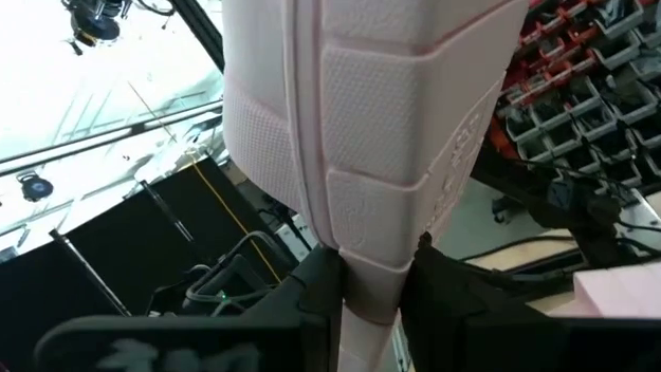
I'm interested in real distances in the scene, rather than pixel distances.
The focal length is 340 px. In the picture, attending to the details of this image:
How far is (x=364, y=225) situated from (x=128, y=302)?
231.5cm

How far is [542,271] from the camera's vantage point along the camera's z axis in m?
0.599

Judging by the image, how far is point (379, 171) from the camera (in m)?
0.073

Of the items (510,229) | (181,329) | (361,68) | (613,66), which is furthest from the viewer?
(510,229)

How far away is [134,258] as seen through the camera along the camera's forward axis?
2.059 meters

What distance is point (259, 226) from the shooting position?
101.68 inches

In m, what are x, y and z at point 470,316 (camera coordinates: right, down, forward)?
(0.024, 0.022, 0.058)

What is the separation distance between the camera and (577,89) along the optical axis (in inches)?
69.85

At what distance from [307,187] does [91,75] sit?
3779 mm

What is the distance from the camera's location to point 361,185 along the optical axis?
0.077m

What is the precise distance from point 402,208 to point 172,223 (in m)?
2.412

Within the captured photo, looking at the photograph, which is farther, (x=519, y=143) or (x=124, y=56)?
(x=124, y=56)

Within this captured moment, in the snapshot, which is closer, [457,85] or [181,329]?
[181,329]

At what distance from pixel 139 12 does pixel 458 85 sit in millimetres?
3497

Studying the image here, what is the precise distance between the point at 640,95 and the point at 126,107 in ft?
13.685

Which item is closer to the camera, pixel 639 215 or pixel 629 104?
pixel 639 215

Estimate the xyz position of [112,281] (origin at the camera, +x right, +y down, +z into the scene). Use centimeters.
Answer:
(-124.3, 54.7, 195.9)

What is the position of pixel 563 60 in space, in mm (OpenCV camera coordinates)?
(1211, -652, 1761)

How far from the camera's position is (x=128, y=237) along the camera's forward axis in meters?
2.075

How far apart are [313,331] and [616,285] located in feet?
0.973

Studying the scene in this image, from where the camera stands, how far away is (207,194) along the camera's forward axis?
2433mm

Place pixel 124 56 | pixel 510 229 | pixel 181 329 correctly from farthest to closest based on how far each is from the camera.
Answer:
pixel 124 56, pixel 510 229, pixel 181 329

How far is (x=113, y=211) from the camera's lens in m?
2.075
